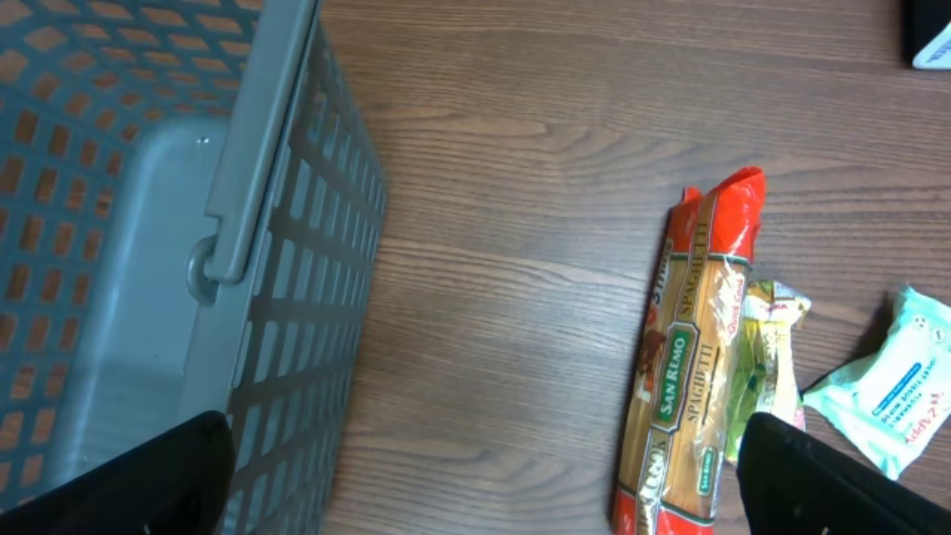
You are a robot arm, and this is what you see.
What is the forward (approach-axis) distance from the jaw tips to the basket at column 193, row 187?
13.6 inches.
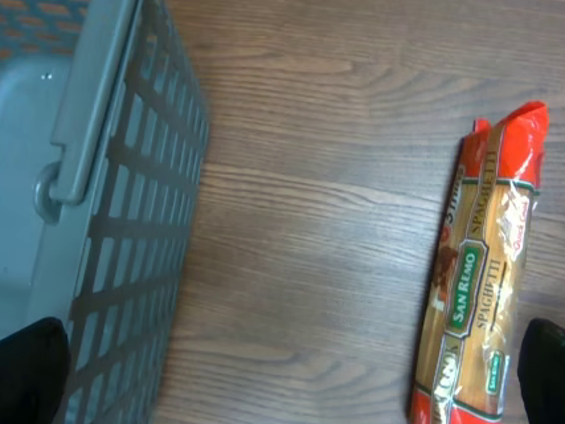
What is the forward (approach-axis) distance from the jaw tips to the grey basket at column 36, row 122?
14.1 inches.
